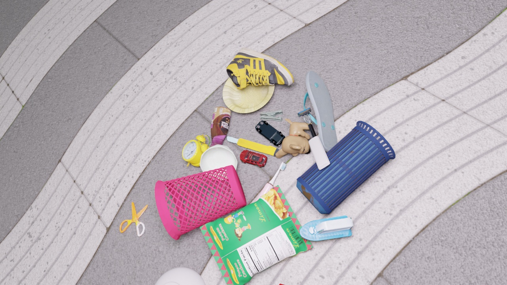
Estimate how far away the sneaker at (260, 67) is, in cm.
119.0
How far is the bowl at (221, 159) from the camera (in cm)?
115.1
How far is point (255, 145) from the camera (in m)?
1.168
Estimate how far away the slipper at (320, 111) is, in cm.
112.1
